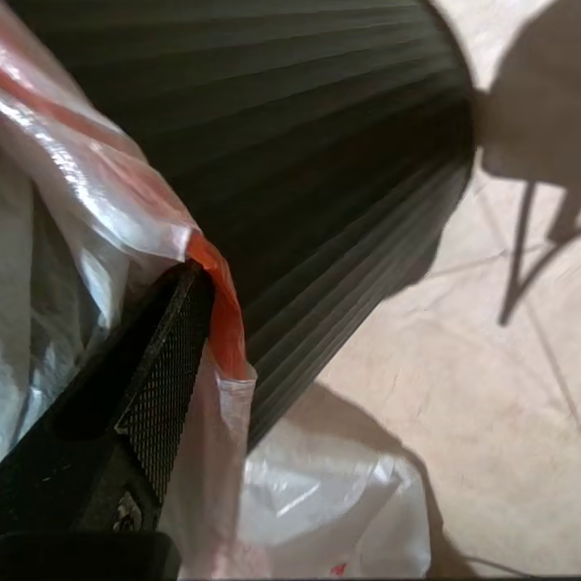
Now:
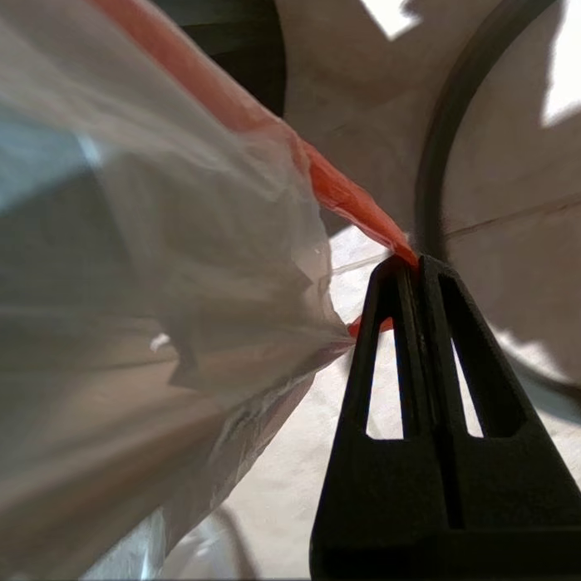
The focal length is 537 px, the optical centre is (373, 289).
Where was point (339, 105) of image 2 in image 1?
[558, 95]
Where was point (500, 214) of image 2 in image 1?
out of view
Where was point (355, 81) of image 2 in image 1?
[575, 73]
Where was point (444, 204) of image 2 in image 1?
out of view
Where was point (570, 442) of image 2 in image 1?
out of view
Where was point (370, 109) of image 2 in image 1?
out of view
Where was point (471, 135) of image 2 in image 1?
out of view
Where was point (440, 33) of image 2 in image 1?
out of view
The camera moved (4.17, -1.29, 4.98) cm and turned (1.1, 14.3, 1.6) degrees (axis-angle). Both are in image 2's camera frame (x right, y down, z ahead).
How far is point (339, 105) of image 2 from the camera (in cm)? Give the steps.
Match in image 1: (558, 95)
Lens distortion: small
With the camera's turn undone = (558, 95) rotated by (-1.1, -14.3, -1.6) degrees = (412, 113)
Parallax in x = 412 - 339 = 73 px
Pixels from centre = 412 - 373 = 39 px
Depth = (focal length * move right - pixels from centre * move ahead) / parallax = (537 * 4.17 - 39 * 4.98) / 73 = (2239.29 - 194.22) / 73 = 2045.07 / 73 = 28.0 cm
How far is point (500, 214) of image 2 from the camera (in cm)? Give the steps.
Match in image 1: out of view, so can't triangulate
Depth by eye ~ 28.3 cm
